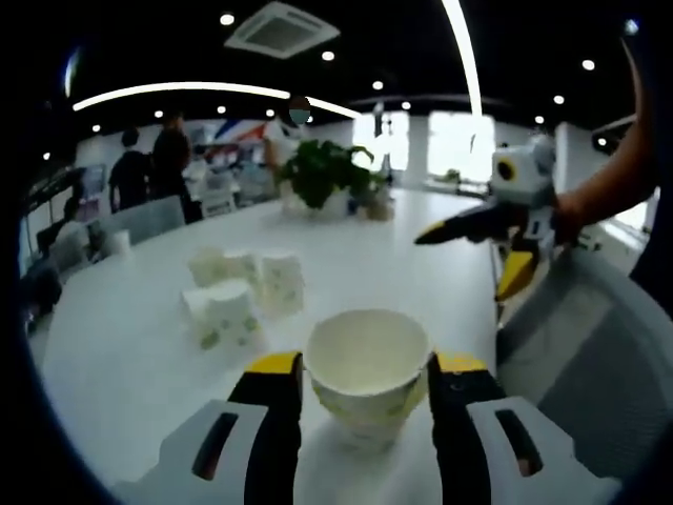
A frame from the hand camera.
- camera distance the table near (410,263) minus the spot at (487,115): -349 cm
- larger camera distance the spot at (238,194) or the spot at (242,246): the spot at (238,194)
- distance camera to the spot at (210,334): 22 cm
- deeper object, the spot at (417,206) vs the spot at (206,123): the spot at (206,123)
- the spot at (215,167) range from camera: 459 cm
